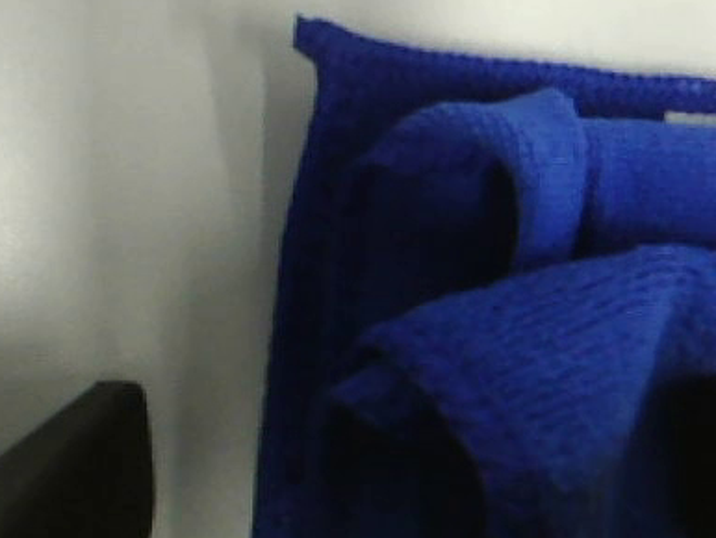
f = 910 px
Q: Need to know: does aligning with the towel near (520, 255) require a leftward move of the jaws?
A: no
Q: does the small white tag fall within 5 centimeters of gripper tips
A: no
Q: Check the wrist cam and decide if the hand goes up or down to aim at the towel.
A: up
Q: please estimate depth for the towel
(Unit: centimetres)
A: 11.8 centimeters
